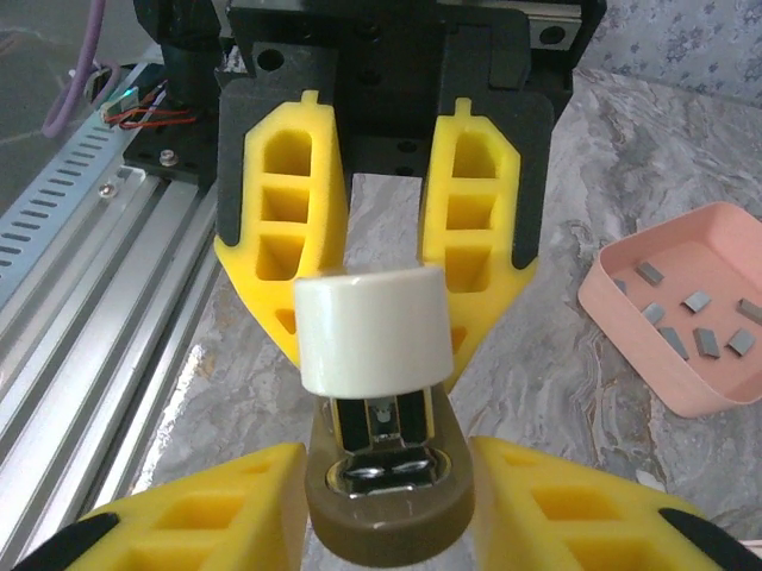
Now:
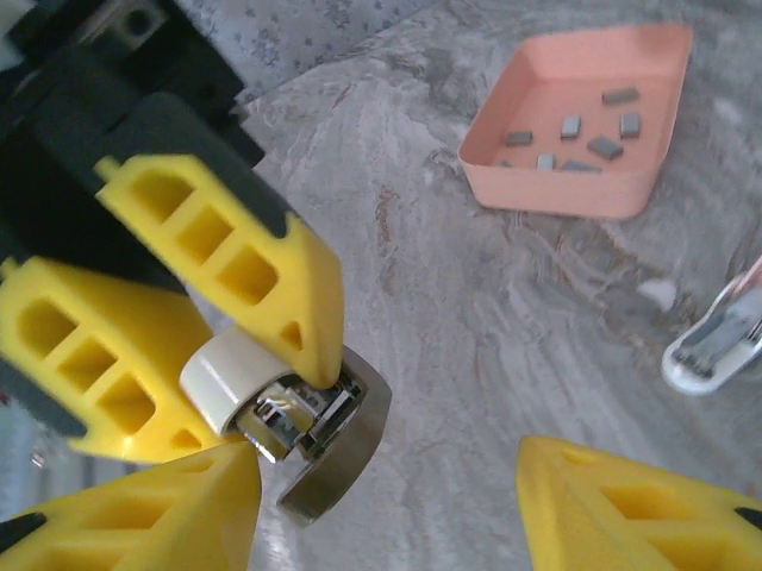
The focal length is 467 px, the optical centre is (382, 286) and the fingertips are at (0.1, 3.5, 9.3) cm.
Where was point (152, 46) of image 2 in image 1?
[540, 54]
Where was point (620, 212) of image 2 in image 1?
[673, 403]
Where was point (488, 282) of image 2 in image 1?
[534, 365]
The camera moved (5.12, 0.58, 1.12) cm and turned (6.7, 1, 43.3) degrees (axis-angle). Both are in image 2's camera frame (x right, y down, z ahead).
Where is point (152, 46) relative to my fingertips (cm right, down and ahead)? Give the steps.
Same point in image 1: (540, 54)
Lens distortion: small
With the camera's turn undone = (540, 54) rotated by (-6.7, -1, -43.3) degrees = (352, 76)
Parallax in x = 352 − 152 = 200 px
Pixels from centre = 352 − 382 = -30 px
Depth = (focal length × move right − pixels from centre × move ahead) / parallax = (467 × 5.12 − (-30) × 1.12) / 200 = (2391.04 − (-33.6)) / 200 = 2424.64 / 200 = 12.1 cm
Right of the camera = (x − centre x) × depth / focal length = (152 − 382) × 12.1 / 467 = -6.0 cm
Down from the camera = (y − centre y) × depth / focal length = (46 − 286) × 12.1 / 467 = -6.2 cm
From the fingertips = (right, down, depth) − fingertips = (-6.0, -6.2, 12.1) − (0.1, 3.5, 9.3) = (-6.1, -9.7, 2.8) cm
Is that point where the fingertips would close? no
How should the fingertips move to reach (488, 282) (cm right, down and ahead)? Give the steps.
Same point in image 1: (534, 365)
Lens distortion: small
With the camera's turn undone = (534, 365) rotated by (-6.7, -1, -43.3) degrees = (560, 292)
Parallax in x = 560 − 488 = 72 px
Pixels from centre = 560 − 382 = 178 px
Depth = (focal length × move right − pixels from centre × move ahead) / parallax = (467 × 5.12 − 178 × 1.12) / 72 = (2391.04 − 199.36) / 72 = 2191.68 / 72 = 30.4 cm
Right of the camera = (x − centre x) × depth / focal length = (488 − 382) × 30.4 / 467 = 6.9 cm
Down from the camera = (y − centre y) × depth / focal length = (282 − 286) × 30.4 / 467 = -0.3 cm
From the fingertips = (right, down, depth) − fingertips = (6.9, -0.3, 30.4) − (0.1, 3.5, 9.3) = (6.8, -3.8, 21.1) cm
Is that point where the fingertips would close? no
